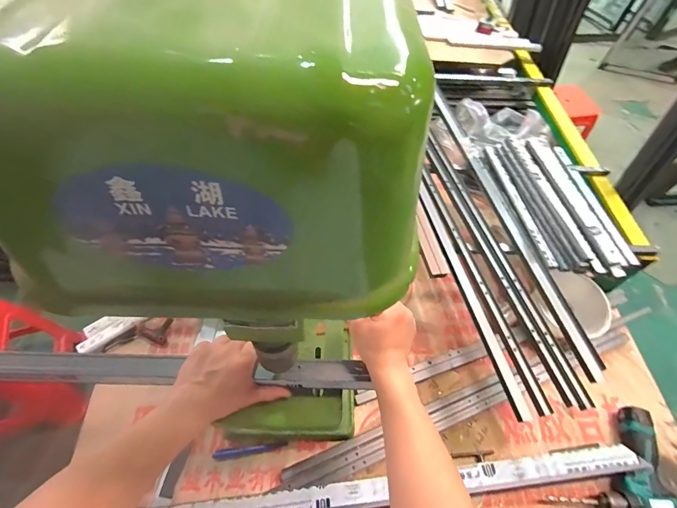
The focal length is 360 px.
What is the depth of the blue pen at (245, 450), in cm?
68.4
